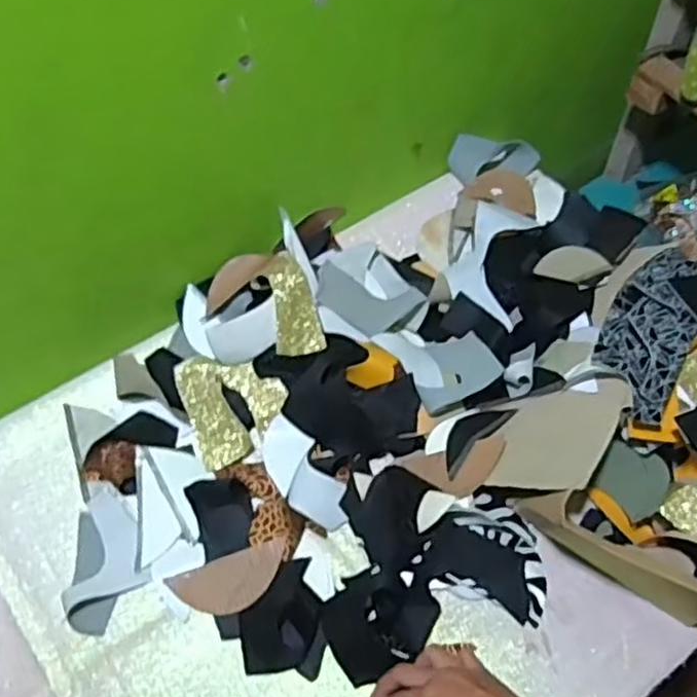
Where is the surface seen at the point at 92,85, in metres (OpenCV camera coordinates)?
(-0.208, -0.217, 0.644)

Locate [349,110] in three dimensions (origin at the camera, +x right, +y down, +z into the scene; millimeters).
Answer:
(6, -250, 782)

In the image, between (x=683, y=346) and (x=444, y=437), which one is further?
(x=444, y=437)

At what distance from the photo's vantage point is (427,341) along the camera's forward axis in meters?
0.82

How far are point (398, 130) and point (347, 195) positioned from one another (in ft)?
0.32

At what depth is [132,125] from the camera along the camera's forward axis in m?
0.69

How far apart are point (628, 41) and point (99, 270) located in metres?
0.84

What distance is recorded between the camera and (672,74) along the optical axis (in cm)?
91.2

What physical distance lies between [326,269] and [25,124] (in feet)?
1.06

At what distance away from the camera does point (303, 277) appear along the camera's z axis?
0.80m

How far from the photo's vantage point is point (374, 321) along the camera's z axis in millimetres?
792

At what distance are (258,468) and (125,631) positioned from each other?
0.19 meters

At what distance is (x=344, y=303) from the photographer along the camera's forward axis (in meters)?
0.80

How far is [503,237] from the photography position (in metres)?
0.84

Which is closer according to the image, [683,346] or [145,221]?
[683,346]

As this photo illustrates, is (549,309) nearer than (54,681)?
No

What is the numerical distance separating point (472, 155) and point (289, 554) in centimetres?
55.7

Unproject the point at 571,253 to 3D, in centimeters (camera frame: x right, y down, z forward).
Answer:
(25.0, -10.5, 78.1)

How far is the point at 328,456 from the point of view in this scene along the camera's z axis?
2.406 ft

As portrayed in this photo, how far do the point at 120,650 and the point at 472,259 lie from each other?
55.2cm

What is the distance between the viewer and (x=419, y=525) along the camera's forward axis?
0.67 m
